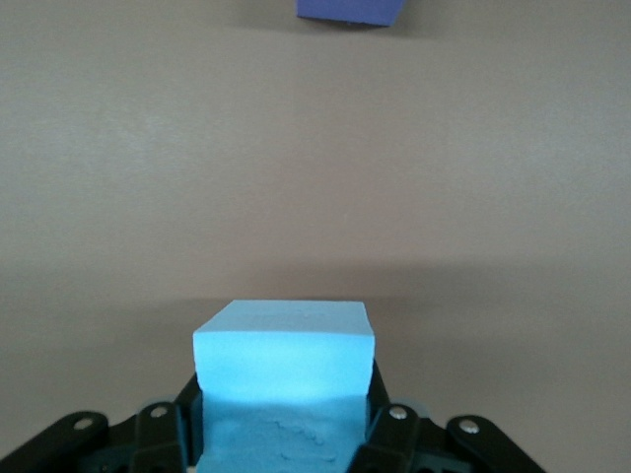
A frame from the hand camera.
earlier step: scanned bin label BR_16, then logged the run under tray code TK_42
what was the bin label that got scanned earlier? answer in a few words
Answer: it was BR_16
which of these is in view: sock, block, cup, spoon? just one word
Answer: block
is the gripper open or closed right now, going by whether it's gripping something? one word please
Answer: closed
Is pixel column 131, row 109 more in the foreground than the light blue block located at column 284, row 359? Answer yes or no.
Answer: no
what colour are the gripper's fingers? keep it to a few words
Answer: they're black
